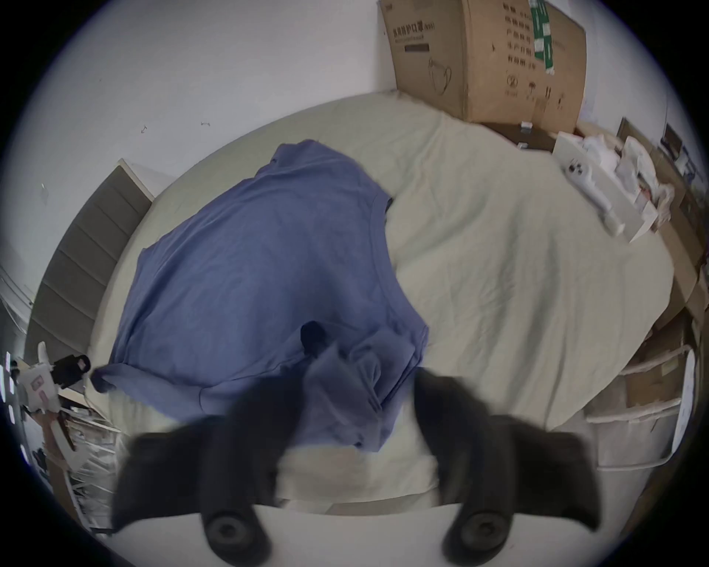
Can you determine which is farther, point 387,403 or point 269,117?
point 269,117

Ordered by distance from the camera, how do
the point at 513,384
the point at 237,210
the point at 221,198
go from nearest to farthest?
the point at 513,384, the point at 237,210, the point at 221,198

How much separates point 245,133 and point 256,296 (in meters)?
1.006

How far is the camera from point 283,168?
349 millimetres

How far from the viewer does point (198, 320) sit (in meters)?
0.234

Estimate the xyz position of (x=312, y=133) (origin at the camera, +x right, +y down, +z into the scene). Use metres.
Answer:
(-0.114, -0.413, 0.476)

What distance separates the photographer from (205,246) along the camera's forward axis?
31.0cm

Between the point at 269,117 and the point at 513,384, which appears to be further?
the point at 269,117

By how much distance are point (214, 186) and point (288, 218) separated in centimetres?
39.5

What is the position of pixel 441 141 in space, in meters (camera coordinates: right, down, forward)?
(0.175, -0.286, 0.335)

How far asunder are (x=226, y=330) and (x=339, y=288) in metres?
0.147

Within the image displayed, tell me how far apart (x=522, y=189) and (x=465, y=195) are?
0.114m

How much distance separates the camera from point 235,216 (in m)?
0.328

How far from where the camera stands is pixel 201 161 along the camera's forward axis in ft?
2.481

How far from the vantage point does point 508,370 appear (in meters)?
0.143

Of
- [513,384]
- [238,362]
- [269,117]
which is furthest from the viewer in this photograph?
[269,117]

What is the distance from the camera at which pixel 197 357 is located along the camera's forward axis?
0.204 metres

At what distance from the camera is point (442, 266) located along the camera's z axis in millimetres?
206

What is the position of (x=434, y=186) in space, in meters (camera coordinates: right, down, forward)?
(0.117, -0.141, 0.269)

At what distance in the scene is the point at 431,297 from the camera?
19.3 cm

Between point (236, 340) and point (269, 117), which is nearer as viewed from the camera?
point (236, 340)

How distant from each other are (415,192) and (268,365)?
11.12 inches

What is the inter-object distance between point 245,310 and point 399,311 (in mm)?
174
